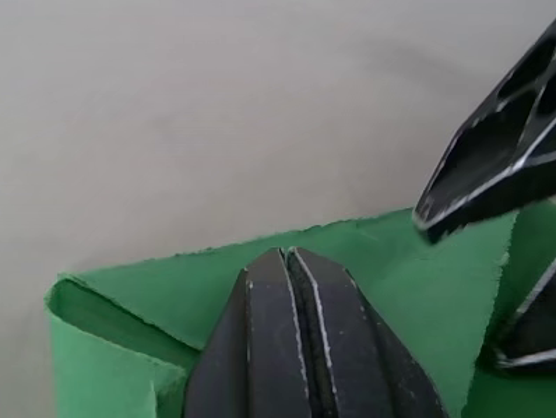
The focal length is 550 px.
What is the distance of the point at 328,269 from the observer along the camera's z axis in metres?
0.08

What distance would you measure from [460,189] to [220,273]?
0.04 metres

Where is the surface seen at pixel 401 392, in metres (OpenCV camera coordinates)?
(0.014, 0.020, 0.061)

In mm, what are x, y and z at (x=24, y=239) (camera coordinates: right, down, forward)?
(-55, 7, 115)

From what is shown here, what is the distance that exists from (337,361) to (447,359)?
0.04 meters

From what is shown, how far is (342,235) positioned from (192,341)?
0.04m

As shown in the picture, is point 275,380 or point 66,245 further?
point 66,245

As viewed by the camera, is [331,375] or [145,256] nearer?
[331,375]

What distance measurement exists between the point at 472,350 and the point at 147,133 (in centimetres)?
9.2

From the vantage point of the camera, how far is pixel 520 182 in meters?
0.08

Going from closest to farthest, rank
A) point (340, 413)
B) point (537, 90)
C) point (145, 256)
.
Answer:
point (340, 413)
point (537, 90)
point (145, 256)

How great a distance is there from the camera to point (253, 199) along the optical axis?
12.9 cm

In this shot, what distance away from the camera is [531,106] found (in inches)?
3.21

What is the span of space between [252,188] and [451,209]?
57 mm

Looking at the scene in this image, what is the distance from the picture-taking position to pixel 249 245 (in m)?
0.10

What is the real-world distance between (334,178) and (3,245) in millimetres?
77

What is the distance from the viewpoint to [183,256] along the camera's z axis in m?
0.10

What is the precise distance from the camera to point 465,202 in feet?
0.28

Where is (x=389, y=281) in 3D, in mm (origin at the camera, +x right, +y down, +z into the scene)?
(21, 14, 103)

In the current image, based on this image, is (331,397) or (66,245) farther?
(66,245)

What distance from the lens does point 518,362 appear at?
91 millimetres

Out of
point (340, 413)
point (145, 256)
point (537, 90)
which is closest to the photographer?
point (340, 413)

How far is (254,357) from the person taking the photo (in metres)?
0.06
